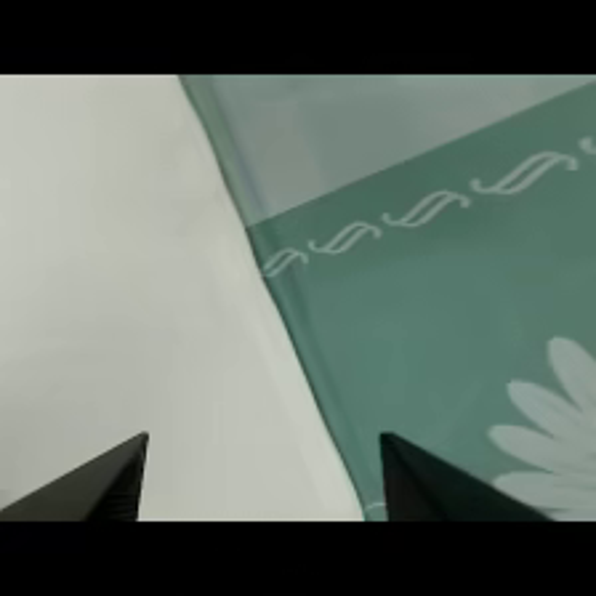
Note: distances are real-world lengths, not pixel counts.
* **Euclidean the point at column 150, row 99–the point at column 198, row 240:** 2.7 inches
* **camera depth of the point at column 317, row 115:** 9.6 inches
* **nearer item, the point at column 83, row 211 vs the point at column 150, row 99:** the point at column 150, row 99
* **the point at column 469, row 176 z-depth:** 8.6 inches
